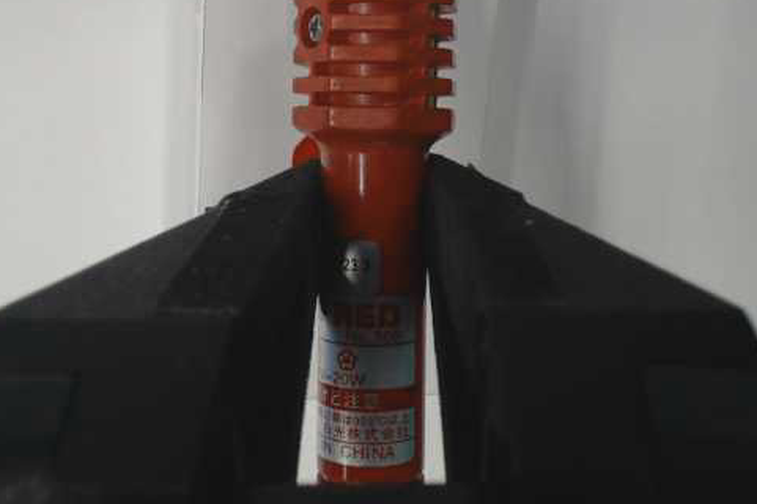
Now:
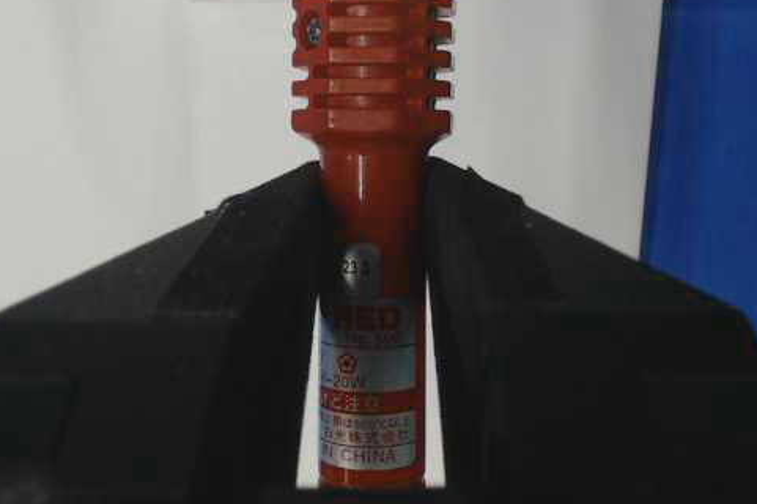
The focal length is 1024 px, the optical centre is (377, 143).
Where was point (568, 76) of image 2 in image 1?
hidden
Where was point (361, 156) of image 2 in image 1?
moved
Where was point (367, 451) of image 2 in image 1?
moved
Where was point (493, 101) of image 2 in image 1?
hidden
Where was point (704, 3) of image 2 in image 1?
out of view
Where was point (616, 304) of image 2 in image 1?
on the gripper
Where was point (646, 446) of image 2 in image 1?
on the gripper
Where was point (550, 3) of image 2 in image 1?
hidden
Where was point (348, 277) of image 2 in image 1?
moved
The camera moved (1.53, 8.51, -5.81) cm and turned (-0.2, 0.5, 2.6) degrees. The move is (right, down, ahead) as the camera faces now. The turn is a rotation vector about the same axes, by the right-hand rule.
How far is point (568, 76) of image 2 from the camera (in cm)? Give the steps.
Match in image 1: hidden, so can't triangulate
Depth by eye: about 31.7 cm
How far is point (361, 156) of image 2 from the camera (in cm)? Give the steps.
Match in image 1: it moved, so can't triangulate
Depth by eye: about 14.8 cm
